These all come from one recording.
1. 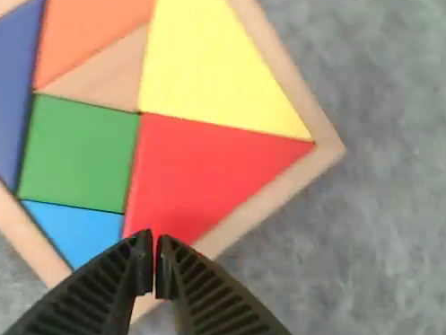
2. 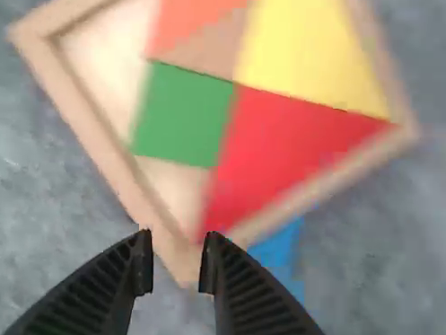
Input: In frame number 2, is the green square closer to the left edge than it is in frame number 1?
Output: no
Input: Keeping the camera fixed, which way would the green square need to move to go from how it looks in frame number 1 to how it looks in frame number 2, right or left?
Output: right
